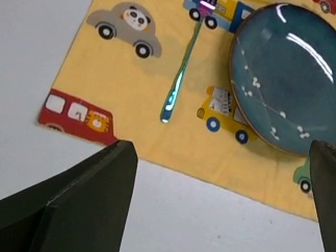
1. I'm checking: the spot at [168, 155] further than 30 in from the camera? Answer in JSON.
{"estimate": false}
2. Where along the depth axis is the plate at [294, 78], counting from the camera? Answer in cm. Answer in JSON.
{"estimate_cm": 54.4}
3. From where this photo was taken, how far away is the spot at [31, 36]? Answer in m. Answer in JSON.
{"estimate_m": 0.454}
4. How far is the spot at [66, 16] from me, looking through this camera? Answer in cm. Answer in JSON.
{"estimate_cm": 46.9}
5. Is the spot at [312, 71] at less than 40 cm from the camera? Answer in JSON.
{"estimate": false}
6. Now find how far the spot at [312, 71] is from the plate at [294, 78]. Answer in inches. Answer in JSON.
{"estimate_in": 1.4}
